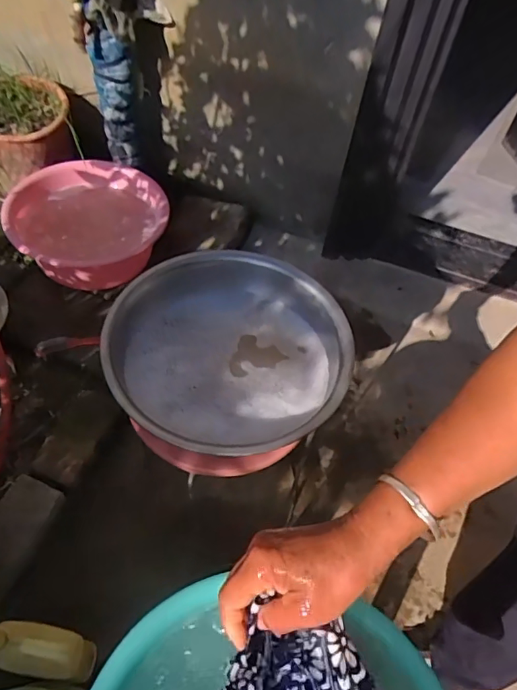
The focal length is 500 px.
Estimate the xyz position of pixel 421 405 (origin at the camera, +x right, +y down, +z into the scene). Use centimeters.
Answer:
(42.3, 15.8, 130.6)

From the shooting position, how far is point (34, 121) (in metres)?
1.46

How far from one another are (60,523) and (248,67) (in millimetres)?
1195

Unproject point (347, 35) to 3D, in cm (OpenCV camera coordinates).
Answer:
(20.0, -70.3, 118.5)

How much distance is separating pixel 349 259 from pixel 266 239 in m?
0.27

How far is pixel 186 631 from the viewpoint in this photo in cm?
48.2

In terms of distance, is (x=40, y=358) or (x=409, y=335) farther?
(x=409, y=335)

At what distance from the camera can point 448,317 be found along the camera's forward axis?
147.0cm

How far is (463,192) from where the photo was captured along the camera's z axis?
5.922 feet

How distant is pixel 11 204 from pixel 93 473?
809mm

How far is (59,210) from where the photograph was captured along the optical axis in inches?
57.60

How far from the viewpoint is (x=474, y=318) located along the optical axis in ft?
4.80

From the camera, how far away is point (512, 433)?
34.7 centimetres

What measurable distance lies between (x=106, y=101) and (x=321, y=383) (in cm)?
109.3

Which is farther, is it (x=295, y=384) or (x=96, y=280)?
(x=96, y=280)

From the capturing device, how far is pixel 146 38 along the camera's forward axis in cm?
130.1

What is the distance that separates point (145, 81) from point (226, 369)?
104.5 cm

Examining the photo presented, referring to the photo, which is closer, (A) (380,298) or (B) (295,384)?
(B) (295,384)

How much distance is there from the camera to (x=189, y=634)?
48.1 cm

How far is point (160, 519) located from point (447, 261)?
111.4 centimetres

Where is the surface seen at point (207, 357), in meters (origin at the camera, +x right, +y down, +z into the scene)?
(-0.081, 0.020, 0.779)

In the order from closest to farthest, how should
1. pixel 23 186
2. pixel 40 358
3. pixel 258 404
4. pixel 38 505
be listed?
pixel 258 404
pixel 38 505
pixel 40 358
pixel 23 186

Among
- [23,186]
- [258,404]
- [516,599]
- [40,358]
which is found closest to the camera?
[516,599]
